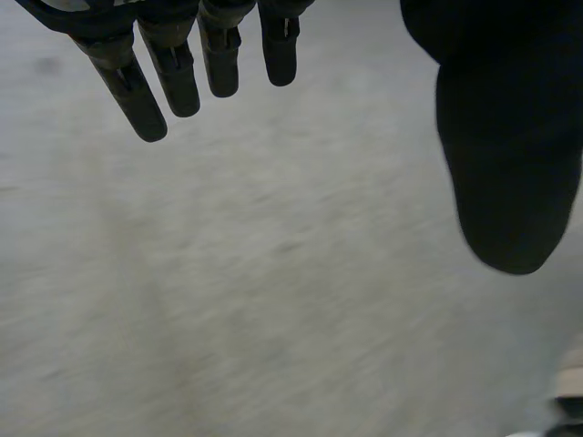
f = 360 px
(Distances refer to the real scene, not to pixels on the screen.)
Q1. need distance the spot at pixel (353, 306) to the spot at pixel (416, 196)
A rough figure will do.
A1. About 0.42m

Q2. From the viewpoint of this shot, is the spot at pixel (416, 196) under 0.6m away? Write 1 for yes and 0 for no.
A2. 0

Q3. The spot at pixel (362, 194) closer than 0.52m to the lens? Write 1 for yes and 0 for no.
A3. 0

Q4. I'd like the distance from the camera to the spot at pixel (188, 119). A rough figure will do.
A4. About 0.78m

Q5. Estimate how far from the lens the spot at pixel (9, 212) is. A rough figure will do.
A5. About 0.56m

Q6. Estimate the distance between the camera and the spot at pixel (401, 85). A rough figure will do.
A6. About 1.22m

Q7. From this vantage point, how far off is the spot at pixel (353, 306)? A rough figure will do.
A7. About 0.77m

